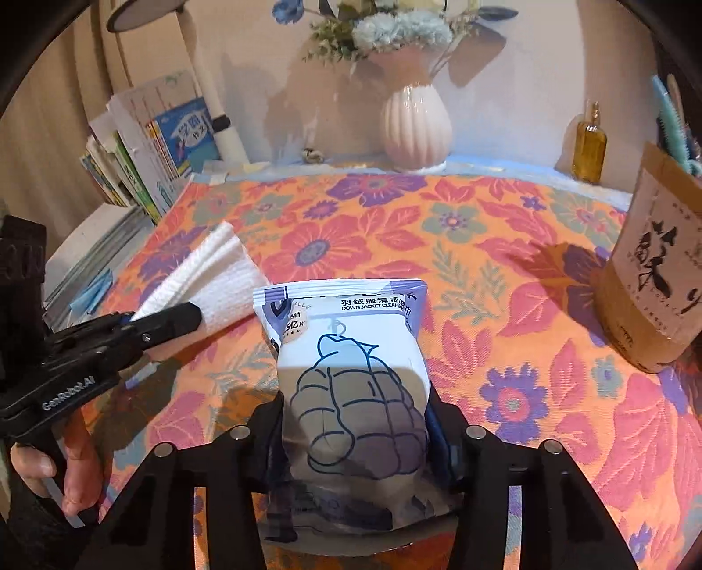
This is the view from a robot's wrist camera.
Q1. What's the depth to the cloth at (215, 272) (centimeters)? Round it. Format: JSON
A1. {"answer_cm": 15}

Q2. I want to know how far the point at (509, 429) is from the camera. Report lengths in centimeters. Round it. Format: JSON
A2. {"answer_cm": 11}

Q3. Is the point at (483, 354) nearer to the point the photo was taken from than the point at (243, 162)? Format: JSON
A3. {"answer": true}

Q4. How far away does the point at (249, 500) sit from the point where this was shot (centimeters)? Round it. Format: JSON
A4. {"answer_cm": 5}

